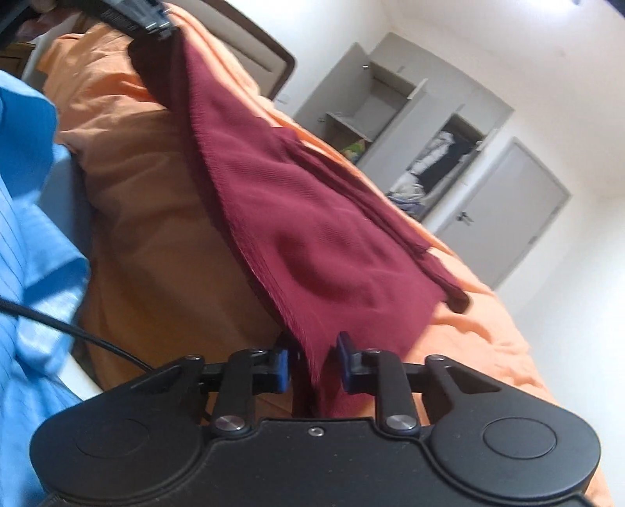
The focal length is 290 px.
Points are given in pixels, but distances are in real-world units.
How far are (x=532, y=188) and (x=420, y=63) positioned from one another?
6.059 feet

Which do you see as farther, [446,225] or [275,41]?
[446,225]

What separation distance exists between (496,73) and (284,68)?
2290mm

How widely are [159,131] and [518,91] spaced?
3.512 metres

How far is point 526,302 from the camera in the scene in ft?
8.000

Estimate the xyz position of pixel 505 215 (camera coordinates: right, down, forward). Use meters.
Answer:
(1.928, -0.555, 2.466)

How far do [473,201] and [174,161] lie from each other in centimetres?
300.2

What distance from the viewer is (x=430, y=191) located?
2.817m

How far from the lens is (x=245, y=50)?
1.595 metres

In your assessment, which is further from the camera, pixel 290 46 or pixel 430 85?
pixel 430 85

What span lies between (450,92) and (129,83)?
3.263 m

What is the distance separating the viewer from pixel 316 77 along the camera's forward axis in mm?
2553

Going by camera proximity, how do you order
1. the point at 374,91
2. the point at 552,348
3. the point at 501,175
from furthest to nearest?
the point at 374,91
the point at 501,175
the point at 552,348

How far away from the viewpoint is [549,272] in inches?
90.28

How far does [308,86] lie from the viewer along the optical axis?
260.2cm

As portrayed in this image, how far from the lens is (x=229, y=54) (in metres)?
0.794

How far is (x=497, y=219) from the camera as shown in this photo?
98.98 inches

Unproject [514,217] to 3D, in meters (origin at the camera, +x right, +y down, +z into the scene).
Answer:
(2.016, -0.536, 2.425)

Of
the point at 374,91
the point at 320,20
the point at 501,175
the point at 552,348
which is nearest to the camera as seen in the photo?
the point at 552,348

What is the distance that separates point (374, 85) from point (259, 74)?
6.940ft

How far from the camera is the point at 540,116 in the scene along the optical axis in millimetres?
2081

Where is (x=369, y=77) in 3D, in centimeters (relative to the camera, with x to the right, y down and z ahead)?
(67.7, -244.7, 305.8)
